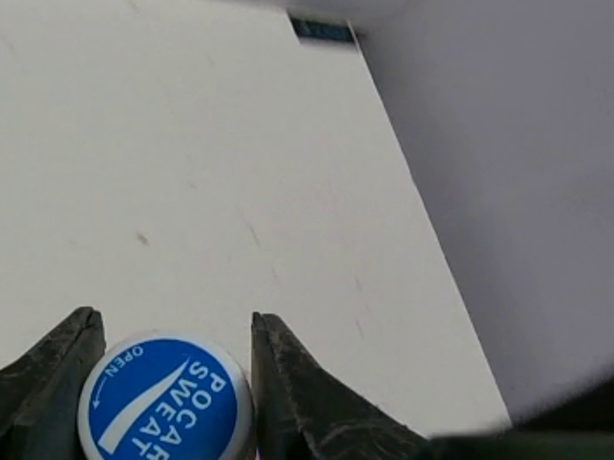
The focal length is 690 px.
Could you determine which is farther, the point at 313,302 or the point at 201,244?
the point at 313,302

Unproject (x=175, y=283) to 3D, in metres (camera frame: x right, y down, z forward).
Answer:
(-0.093, 0.038, 0.475)

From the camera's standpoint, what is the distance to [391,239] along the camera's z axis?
27.50 inches

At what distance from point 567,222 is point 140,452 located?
0.696 metres

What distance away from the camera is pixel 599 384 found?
255mm

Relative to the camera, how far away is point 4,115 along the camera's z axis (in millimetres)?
419

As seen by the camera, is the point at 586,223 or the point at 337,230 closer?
the point at 337,230

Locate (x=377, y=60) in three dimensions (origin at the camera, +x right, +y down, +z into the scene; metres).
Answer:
(0.082, -0.204, 0.852)

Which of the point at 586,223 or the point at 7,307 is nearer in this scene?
the point at 7,307

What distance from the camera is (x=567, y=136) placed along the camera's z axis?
735 millimetres

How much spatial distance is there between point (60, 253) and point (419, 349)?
375 mm

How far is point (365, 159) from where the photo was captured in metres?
0.716

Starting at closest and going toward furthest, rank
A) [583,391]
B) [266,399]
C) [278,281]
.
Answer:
[266,399] < [583,391] < [278,281]

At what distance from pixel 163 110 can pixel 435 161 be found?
0.392 metres

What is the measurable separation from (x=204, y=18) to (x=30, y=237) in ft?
0.951

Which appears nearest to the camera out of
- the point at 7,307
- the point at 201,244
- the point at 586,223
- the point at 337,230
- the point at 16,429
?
the point at 16,429

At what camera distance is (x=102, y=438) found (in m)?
0.112

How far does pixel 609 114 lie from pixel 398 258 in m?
0.245

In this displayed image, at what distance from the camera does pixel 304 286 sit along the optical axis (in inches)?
22.65

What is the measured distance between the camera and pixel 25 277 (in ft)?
1.280

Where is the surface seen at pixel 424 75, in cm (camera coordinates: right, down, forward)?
(13.2, -17.7, 81.9)

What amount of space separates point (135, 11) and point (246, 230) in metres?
0.199

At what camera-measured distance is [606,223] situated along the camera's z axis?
723 millimetres
